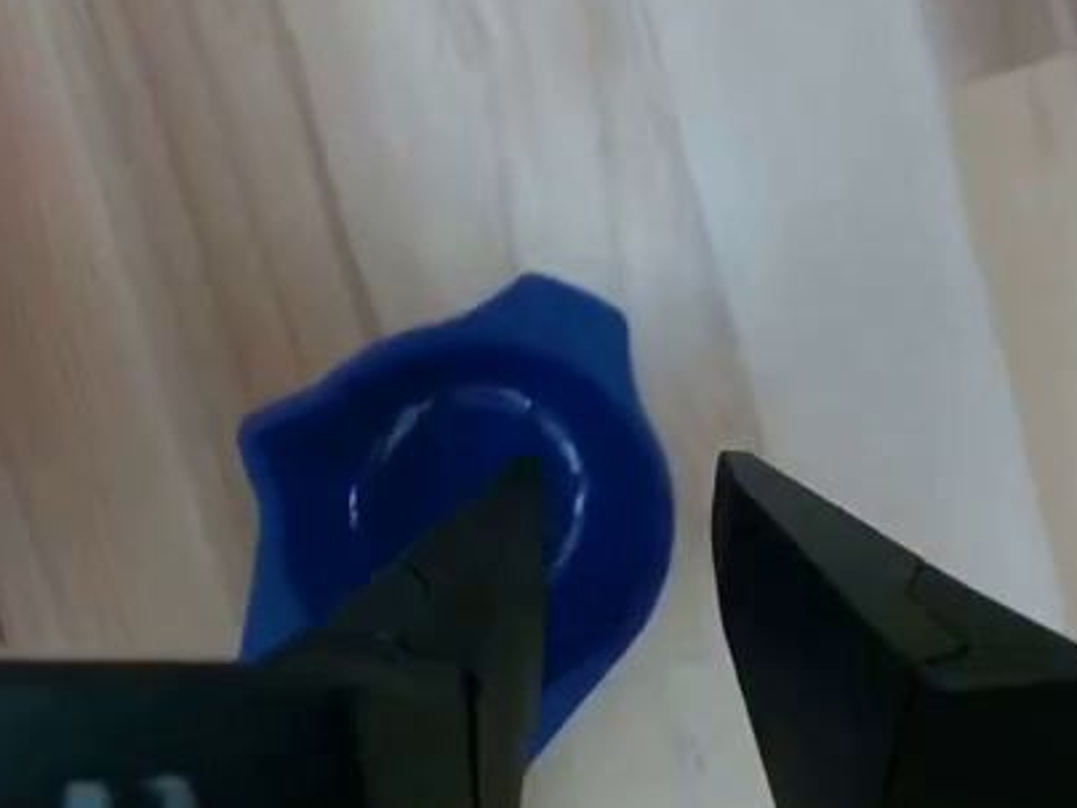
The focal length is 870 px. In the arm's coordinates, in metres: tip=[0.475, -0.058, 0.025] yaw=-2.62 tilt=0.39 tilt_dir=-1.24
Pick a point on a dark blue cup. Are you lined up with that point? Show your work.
Dark blue cup: at (497, 388)
Where the gripper would land: (623, 481)
Gap right in the picture: about -0.018 m
Gap up in the picture: about 0.013 m
Picture right, in the arm's axes = (cos(yaw), sin(yaw)) = (cos(-2.62), sin(-2.62)) = (-0.867, -0.498)
Picture up, in the arm's axes = (-sin(yaw), cos(yaw)) = (0.498, -0.867)
Move = gap right * picture right + gap up * picture up = -0.018 * (-0.867, -0.498) + 0.013 * (0.498, -0.867) = (0.022, -0.002) m
Target = tip + move = (0.475, -0.058) + (0.022, -0.002) = (0.497, -0.060) m
Length of the move = sqrt(0.022^2 + (-0.002)^2) = 0.022 m
Lined up (within 0.02 m)? 0.022 >= 0.02, so no
